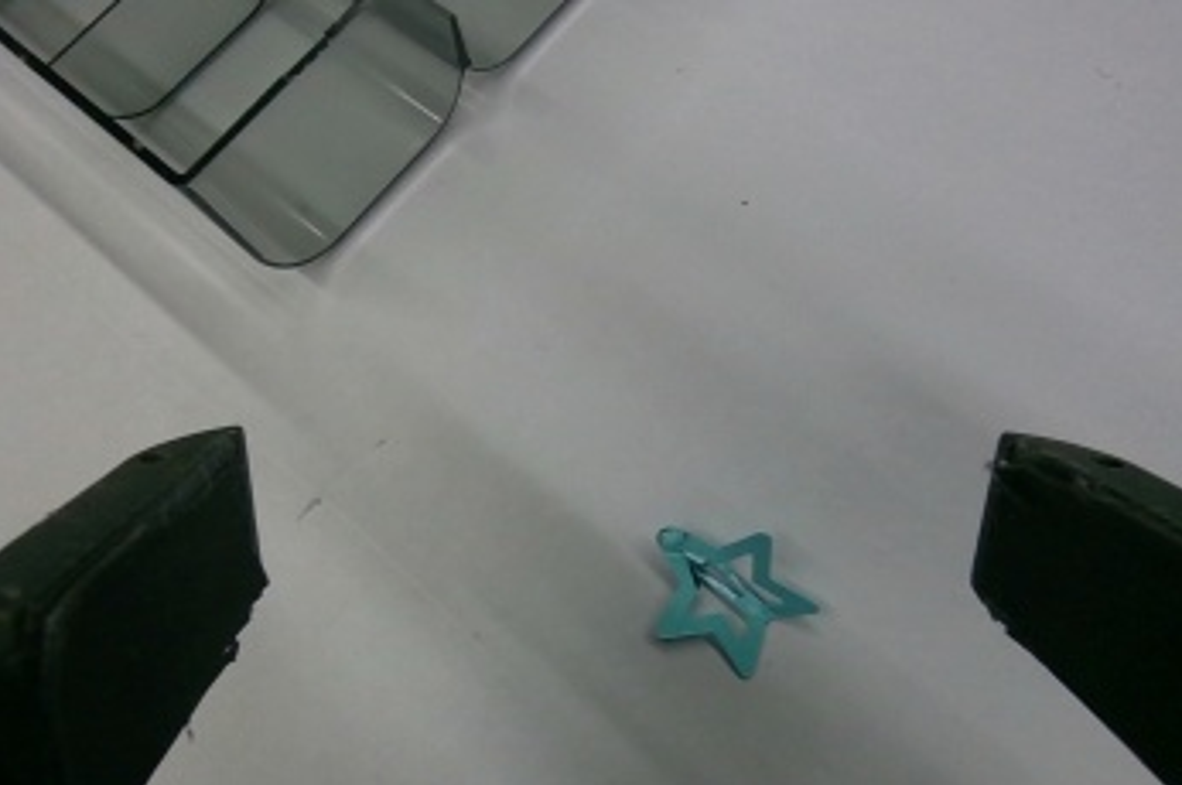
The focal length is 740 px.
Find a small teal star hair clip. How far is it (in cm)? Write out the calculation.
Pixel: (756, 598)
Edge pixels: (672, 602), (818, 608)
Size in pixels = √((818 - 672)² + (608 - 602)²) = 146 px
Physical size ≈ 2.7 cm
Distance from the camera = focal length × physical size / size in pixels = 740 × 2.7 / 146 = 13.7 cm
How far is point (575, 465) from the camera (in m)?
0.146
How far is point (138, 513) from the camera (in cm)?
6.8
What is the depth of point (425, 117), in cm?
16.9
